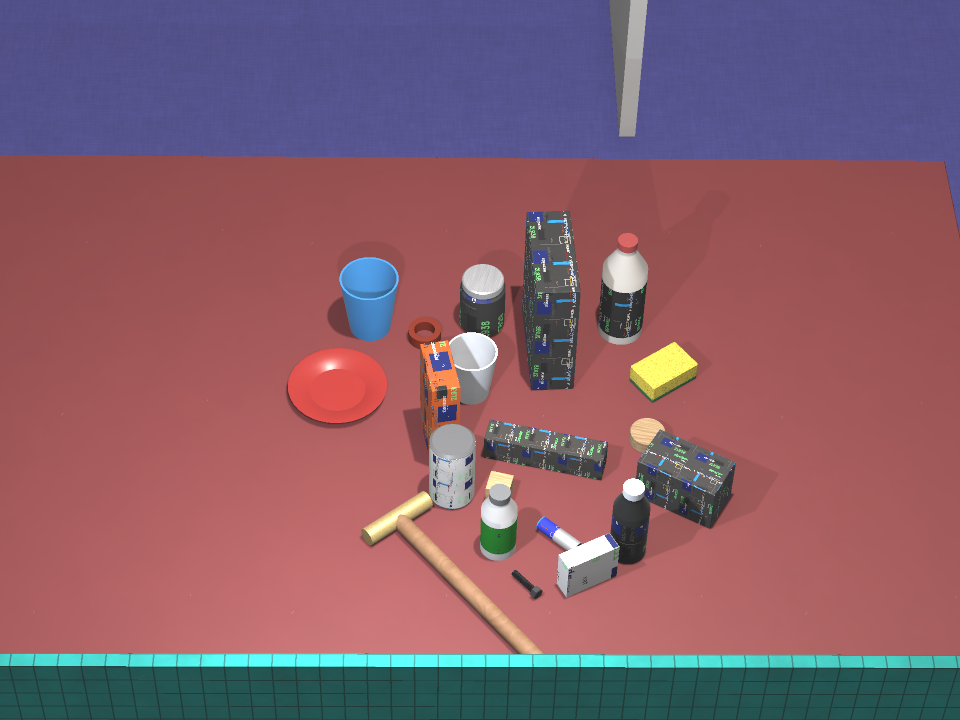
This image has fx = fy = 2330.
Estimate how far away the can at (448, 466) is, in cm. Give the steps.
Real span ≈ 6.4 cm
Endpoints: (429, 466), (474, 466)
Apparent span = 474 − 429 = 45 px
Distance from the camera = focal length × real span ÷ apparent span = 2330 × 6.4 ÷ 45 = 331.4 cm
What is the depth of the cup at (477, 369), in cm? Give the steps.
Real span ≈ 10.4 cm
Endpoints: (470, 333), (483, 400)
Apparent span = √((483 − 470)² + (400 − 333)²) = 68 px
Distance from the camera = focal length × real span ÷ apparent span = 2330 × 10.4 ÷ 68 = 356.4 cm
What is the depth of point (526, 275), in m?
3.535
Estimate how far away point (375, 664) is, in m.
2.995
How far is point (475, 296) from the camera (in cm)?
353.8
